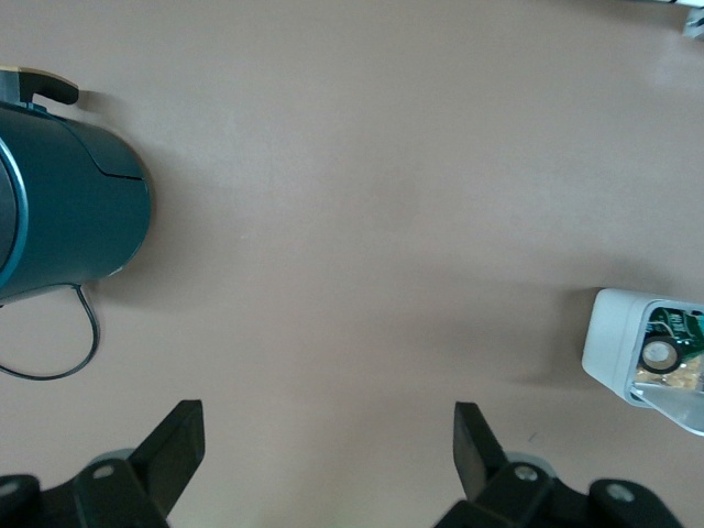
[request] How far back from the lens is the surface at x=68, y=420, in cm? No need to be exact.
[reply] About 68cm.
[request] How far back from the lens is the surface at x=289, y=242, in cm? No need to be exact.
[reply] About 65cm.
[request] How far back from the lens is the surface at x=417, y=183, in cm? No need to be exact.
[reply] About 64cm.
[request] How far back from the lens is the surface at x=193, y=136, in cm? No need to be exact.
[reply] About 62cm.
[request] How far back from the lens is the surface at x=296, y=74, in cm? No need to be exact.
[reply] About 61cm.
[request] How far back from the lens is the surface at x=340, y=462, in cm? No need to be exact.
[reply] About 70cm.
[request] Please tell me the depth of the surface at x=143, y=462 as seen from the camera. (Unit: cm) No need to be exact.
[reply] Estimated at 12cm.
